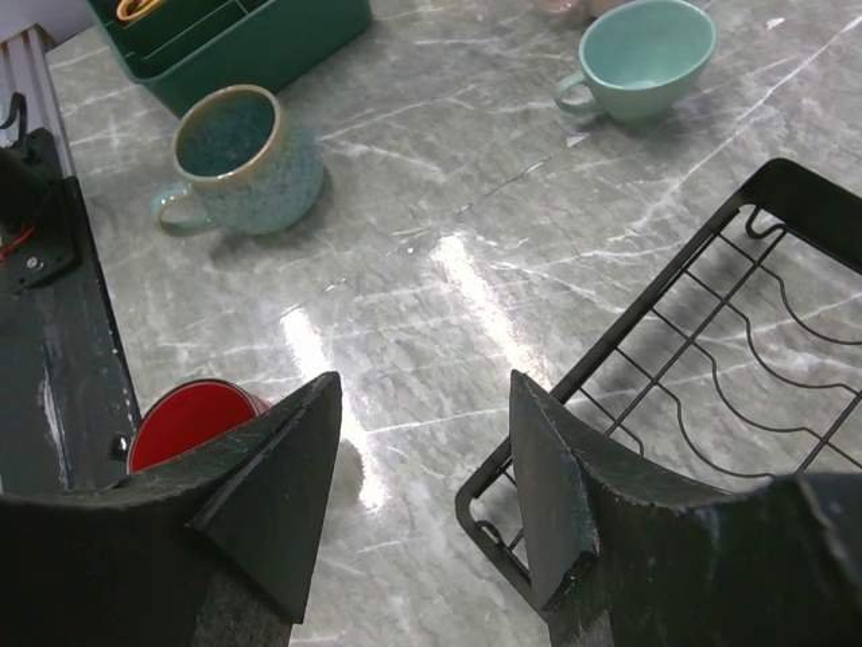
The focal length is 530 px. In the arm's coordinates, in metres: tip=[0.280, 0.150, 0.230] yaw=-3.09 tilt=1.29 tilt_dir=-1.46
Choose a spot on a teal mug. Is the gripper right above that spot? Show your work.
Teal mug: at (644, 54)
Where the gripper would land: (494, 469)
Gap right in the image: about 0.130 m
Gap up in the image: about 0.318 m
Image right, in the arm's axes = (cos(yaw), sin(yaw)) = (cos(-3.09), sin(-3.09)) = (-0.999, -0.052)
Image up, in the arm's axes = (-sin(yaw), cos(yaw)) = (0.052, -0.999)
Move = gap right * image right + gap up * image up = 0.130 * (-0.999, -0.052) + 0.318 * (0.052, -0.999) = (-0.113, -0.324) m
New position = tip + move = (0.280, 0.150) + (-0.113, -0.324) = (0.167, -0.174) m
Length of the move = sqrt((-0.113)^2 + (-0.324)^2) = 0.343 m
Lined up (within 0.02 m)? 0.343 >= 0.02, so no
